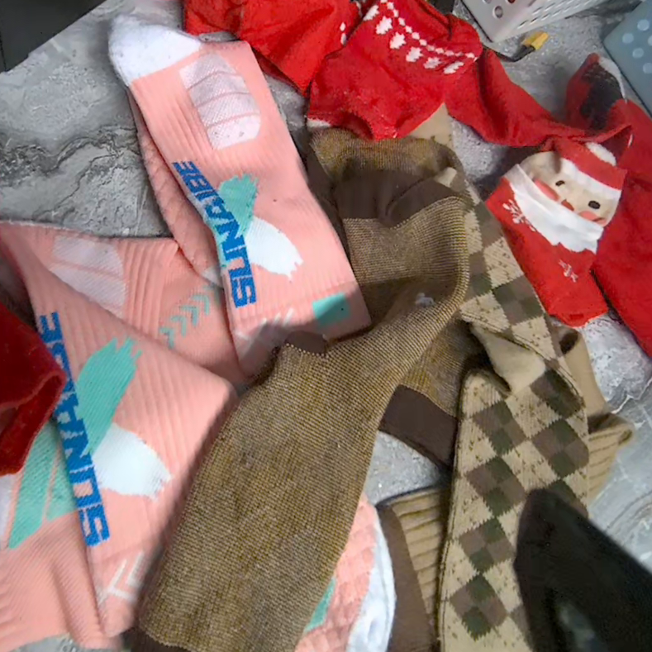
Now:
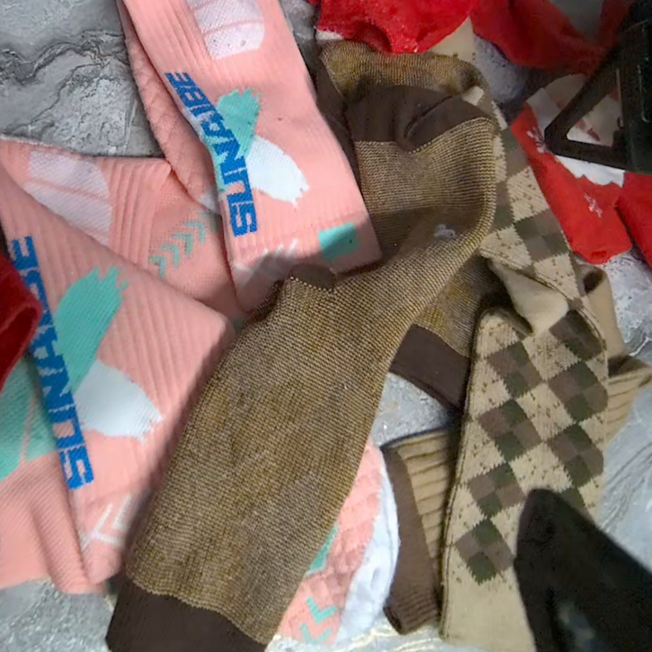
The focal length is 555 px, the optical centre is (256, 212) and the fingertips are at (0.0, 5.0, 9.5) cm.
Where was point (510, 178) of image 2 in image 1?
[486, 248]
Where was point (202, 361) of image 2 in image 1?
[208, 423]
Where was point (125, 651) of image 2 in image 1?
out of view
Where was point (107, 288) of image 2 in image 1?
[122, 357]
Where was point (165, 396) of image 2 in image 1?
[174, 456]
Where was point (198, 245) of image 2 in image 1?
[203, 315]
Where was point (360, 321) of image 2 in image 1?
[350, 383]
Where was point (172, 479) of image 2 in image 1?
[181, 534]
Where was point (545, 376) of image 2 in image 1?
[529, 433]
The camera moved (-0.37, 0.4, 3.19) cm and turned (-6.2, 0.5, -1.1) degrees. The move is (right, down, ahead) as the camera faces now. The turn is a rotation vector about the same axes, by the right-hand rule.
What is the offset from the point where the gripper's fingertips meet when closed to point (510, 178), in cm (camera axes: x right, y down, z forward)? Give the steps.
Same point in image 1: (486, 248)
Lens distortion: small
With the camera's turn undone = (486, 248) rotated by (6.2, -0.5, 1.1) degrees = (480, 192)
Shift in x = 480 - 510 = -30 px
Pixels from centre = 480 - 256 = 224 px
Depth = (focal length × move right - pixels from centre × move ahead) / shift = (555 × (-0.37) - 224 × 3.19) / (-30) = (-205.35 - 714.56) / (-30) = -919.91 / (-30) = 30.7 cm
Right of the camera = (x - centre x) × depth / focal length = (510 - 256) × 30.7 / 555 = 14.1 cm
Down from the camera = (y - centre y) × depth / focal length = (178 - 212) × 30.7 / 555 = -1.9 cm
Offset = (right, down, depth) - fingertips = (14.1, -1.9, 30.7) - (0.0, 5.0, 9.5) = (14.1, -6.9, 21.2) cm
Between the fingers? no
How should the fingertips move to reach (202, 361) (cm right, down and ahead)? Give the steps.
Same point in image 1: (208, 423)
Lens distortion: small
With the camera's turn undone = (208, 423) rotated by (6.2, -0.5, 1.1) degrees = (201, 356)
Shift in y = 356 - 361 = -5 px, too small to triangulate
Depth by eye ≈ 23.3 cm
Right of the camera ≈ -2.2 cm
Down from the camera ≈ 5.9 cm
Offset = (right, down, depth) - fingertips = (-2.2, 5.9, 23.3) - (0.0, 5.0, 9.5) = (-2.2, 0.9, 13.8) cm
Between the fingers? no
